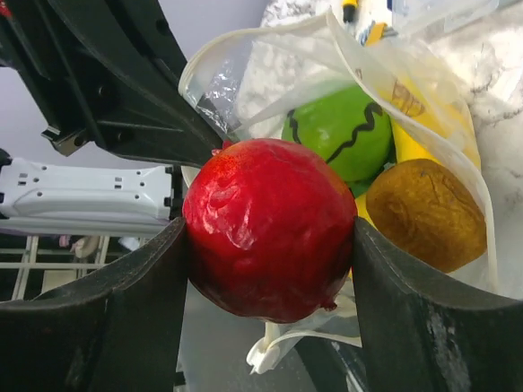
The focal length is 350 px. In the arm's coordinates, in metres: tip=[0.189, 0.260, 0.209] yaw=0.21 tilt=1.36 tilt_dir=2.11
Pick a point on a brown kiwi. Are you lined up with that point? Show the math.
Brown kiwi: at (419, 205)
Where the gripper would land, going straight down: (507, 249)
Offset right in the picture ≈ 0.015 m (as if seen from straight overhead; perspective puts the point's pixel left of the landing spot)
Offset up in the picture ≈ 0.014 m
Picture right, in the arm's axes = (cos(yaw), sin(yaw)) = (cos(0.21), sin(0.21)) = (0.978, 0.208)
Picture up, in the arm's axes = (-sin(yaw), cos(yaw)) = (-0.208, 0.978)
Move = offset right * picture right + offset up * picture up = 0.015 * (0.978, 0.208) + 0.014 * (-0.208, 0.978) = (0.012, 0.017) m
New position = tip + move = (0.189, 0.260) + (0.012, 0.017) = (0.201, 0.277) m
Distance to move = sqrt(0.012^2 + 0.017^2) = 0.021 m
Lined up (within 0.02 m)? 0.021 >= 0.02, so no
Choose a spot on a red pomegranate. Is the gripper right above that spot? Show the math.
Red pomegranate: at (270, 213)
Where the gripper would land, going straight down: (507, 249)
Offset right in the picture ≈ 0.027 m (as if seen from straight overhead; perspective puts the point's pixel left of the landing spot)
Offset up in the picture ≈ -0.002 m
Picture right, in the arm's axes = (cos(yaw), sin(yaw)) = (cos(0.21), sin(0.21)) = (0.978, 0.208)
Picture up, in the arm's axes = (-sin(yaw), cos(yaw)) = (-0.208, 0.978)
Move = offset right * picture right + offset up * picture up = 0.027 * (0.978, 0.208) + (-0.002) * (-0.208, 0.978) = (0.027, 0.004) m
New position = tip + move = (0.189, 0.260) + (0.027, 0.004) = (0.216, 0.264) m
Distance to move = sqrt(0.027^2 + 0.004^2) = 0.027 m
Lined up (within 0.02 m)? 0.027 >= 0.02, so no
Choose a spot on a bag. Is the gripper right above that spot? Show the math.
Bag: at (256, 74)
Where the gripper would land, going straight down: (507, 249)
Offset right in the picture ≈ -0.013 m
Offset up in the picture ≈ 0.079 m
Picture right, in the arm's axes = (cos(yaw), sin(yaw)) = (cos(0.21), sin(0.21)) = (0.978, 0.208)
Picture up, in the arm's axes = (-sin(yaw), cos(yaw)) = (-0.208, 0.978)
Move = offset right * picture right + offset up * picture up = -0.013 * (0.978, 0.208) + 0.079 * (-0.208, 0.978) = (-0.029, 0.075) m
New position = tip + move = (0.189, 0.260) + (-0.029, 0.075) = (0.160, 0.335) m
Distance to move = sqrt((-0.029)^2 + 0.075^2) = 0.080 m
Lined up (within 0.02 m)? 0.080 >= 0.02, so no
